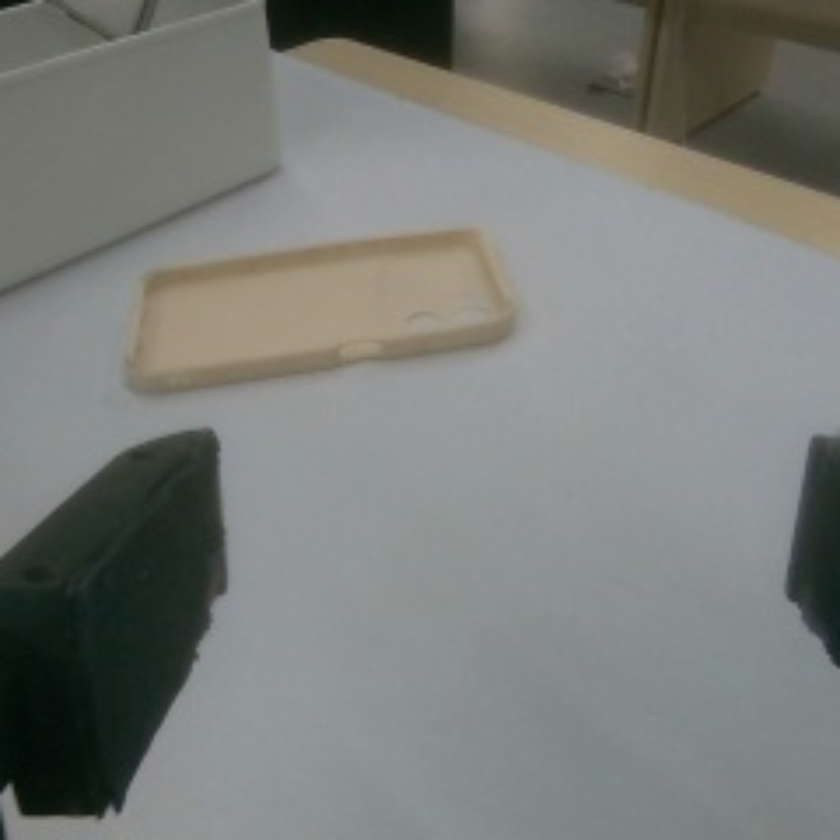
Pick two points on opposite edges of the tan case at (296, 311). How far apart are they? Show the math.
Real size ~ 17.0 cm
Endpoints: (135, 335), (506, 280)
Apparent size = sqrt((506 - 135)**2 + (335 - 280)**2) = 375 px
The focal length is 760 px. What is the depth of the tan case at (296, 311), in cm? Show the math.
Distance from the camera = focal length * real size / apparent size = 760 * 17.0 / 375 = 34.5 cm
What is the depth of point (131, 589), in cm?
7.2
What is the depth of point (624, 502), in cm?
26.4
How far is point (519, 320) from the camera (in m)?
0.341
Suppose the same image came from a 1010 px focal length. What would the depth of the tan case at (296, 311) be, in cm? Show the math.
Distance from the camera = focal length * real size / apparent size = 1010 * 17.0 / 375 = 45.8 cm
